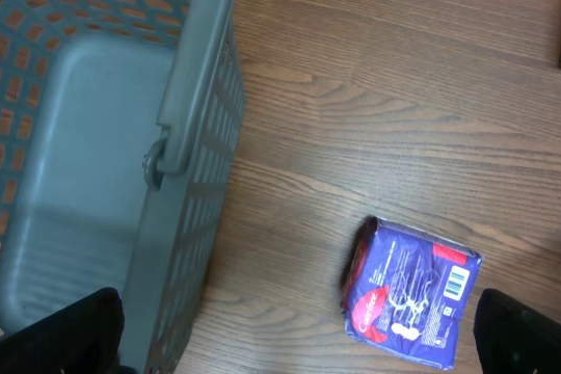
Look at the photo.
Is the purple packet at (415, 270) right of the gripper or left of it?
right

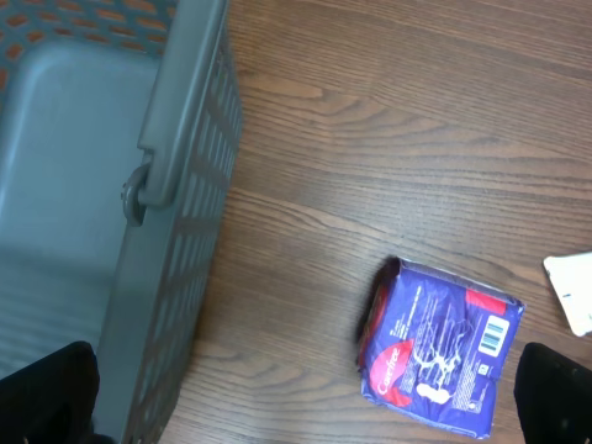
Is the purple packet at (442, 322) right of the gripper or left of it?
right

